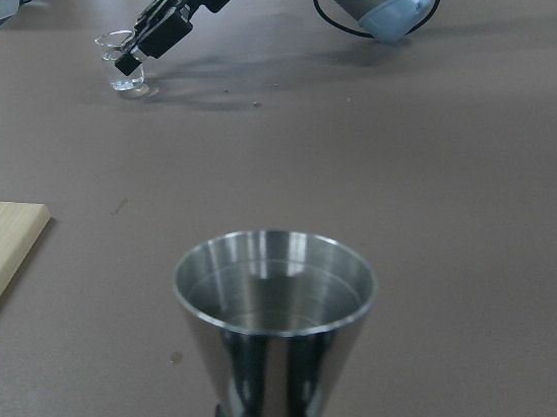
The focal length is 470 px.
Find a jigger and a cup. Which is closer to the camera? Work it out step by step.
Jigger: at (275, 302), depth ~ 13.8 cm
Cup: at (131, 86), depth ~ 60.0 cm
Depths: 13.8 < 60.0
Closer: jigger
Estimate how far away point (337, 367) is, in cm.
10.9
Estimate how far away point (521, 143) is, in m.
0.449
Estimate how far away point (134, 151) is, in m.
0.500
